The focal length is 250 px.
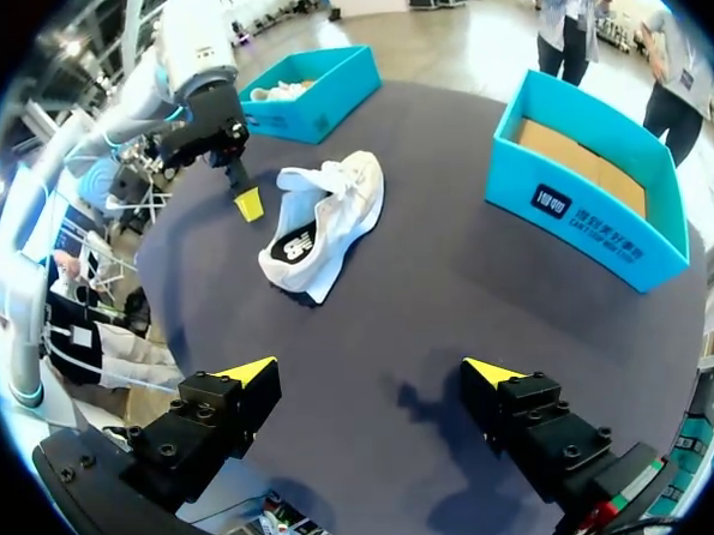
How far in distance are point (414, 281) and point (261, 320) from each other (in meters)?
0.282

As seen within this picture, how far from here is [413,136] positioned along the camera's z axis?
48.6 cm

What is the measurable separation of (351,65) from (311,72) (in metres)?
0.302

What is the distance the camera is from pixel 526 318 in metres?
0.300

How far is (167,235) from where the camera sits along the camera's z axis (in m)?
0.679

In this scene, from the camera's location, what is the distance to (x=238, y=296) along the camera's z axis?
0.473m

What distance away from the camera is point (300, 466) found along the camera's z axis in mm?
317

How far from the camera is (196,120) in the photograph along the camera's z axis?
20.8 centimetres

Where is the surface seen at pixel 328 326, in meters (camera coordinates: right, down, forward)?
(-0.046, 0.094, 0.392)

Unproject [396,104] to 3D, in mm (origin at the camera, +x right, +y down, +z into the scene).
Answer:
(96, -417, 545)

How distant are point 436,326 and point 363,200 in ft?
0.738

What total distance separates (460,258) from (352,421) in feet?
0.977

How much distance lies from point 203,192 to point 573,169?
98.2 centimetres

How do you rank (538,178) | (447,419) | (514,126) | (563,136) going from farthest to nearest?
1. (563,136)
2. (514,126)
3. (447,419)
4. (538,178)

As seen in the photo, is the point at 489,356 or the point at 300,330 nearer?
the point at 489,356

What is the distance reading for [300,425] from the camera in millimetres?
345

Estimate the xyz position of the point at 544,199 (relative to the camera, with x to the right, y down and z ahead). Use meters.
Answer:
(0.269, -0.100, 0.282)

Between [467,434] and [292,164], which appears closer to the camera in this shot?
[467,434]

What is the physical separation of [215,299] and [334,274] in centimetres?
29.8

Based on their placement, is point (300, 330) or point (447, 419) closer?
point (447, 419)

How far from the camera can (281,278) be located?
0.341 meters

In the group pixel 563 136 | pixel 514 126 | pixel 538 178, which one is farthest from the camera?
pixel 563 136

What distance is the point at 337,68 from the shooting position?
0.467 metres
